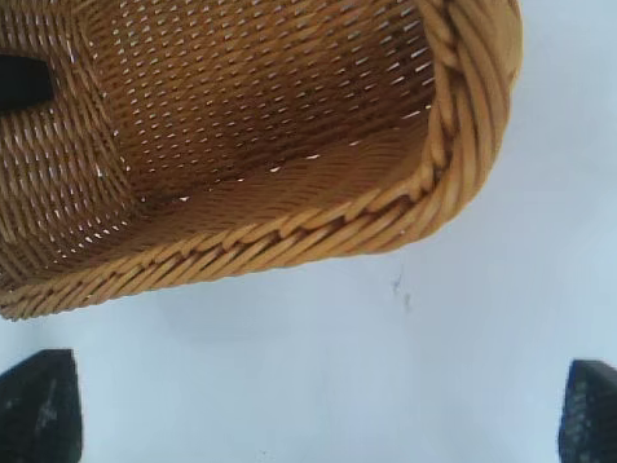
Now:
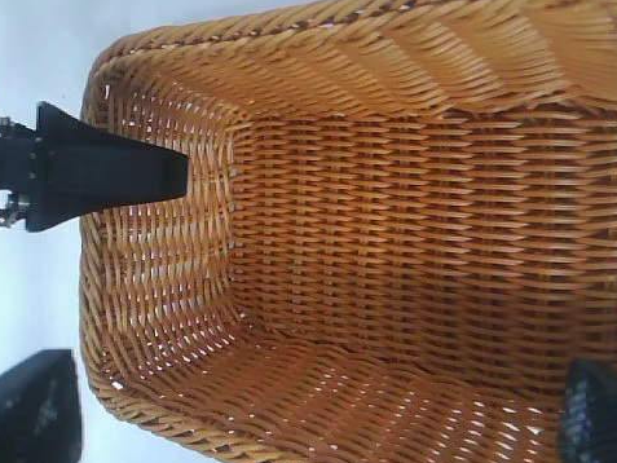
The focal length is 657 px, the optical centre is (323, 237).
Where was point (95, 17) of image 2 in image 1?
hidden
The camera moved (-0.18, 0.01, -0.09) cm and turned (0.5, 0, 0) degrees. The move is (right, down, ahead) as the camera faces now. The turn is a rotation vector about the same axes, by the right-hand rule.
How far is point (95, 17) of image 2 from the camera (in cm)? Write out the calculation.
Same point in image 1: hidden, so can't triangulate
Depth by eye ≈ 46.3 cm
